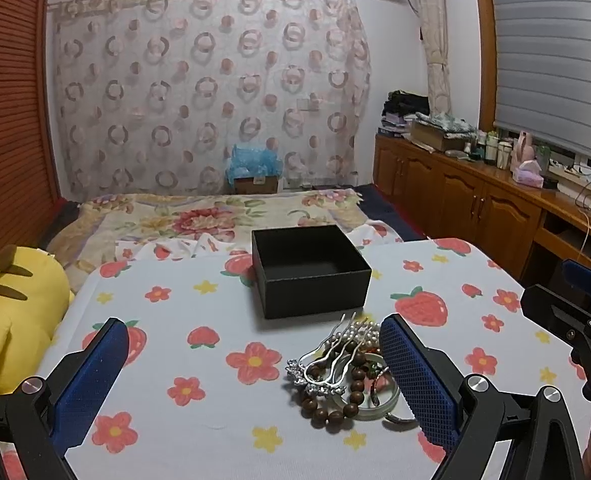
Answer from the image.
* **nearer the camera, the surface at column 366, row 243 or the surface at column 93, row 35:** the surface at column 366, row 243
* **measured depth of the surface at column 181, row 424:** 0.2m
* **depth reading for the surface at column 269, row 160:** 2.1m
